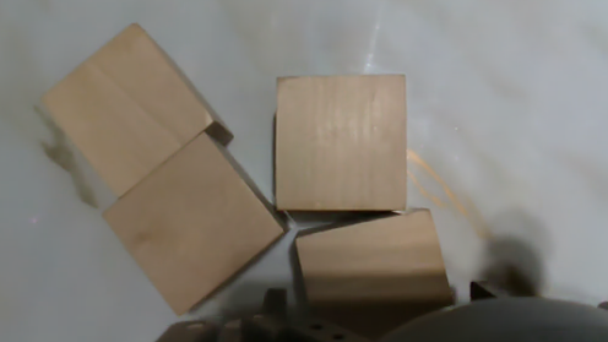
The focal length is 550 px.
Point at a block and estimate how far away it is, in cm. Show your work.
Position in the image: (340, 113)
Opposite edges: (341, 76), (341, 210)
Size in the image = 210 − 76 = 134 px
True size ≈ 4.9 cm
Distance = focal length × true size ÷ size in the image = 550 × 4.9 ÷ 134 = 20.1 cm
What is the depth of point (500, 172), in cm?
24.5
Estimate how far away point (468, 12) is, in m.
0.252
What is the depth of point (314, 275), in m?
0.199
